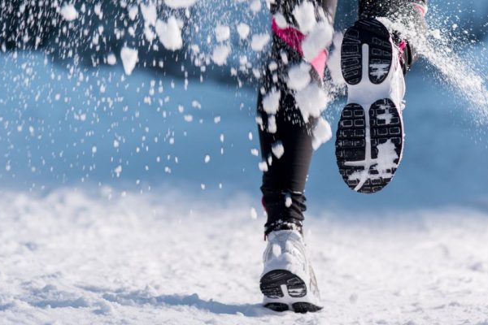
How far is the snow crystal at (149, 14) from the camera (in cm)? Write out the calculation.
Edge pixels: (149, 3), (152, 25)
Actual span ≈ 3.6 cm
Apparent span = sqrt((152 - 149)^2 + (25 - 3)^2) = 22 px
Focal length ≈ 3050 px
Depth = focal length * actual span / apparent span = 3050 * 3.6 / 22 = 499.1 cm
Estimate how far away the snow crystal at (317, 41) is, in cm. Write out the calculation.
Edge pixels: (332, 25), (303, 56)
Actual span ≈ 6.5 cm
Apparent span = sqrt((332 - 303)^2 + (56 - 25)^2) = 42 px
Depth = focal length * actual span / apparent span = 3050 * 6.5 / 42 = 472.0 cm
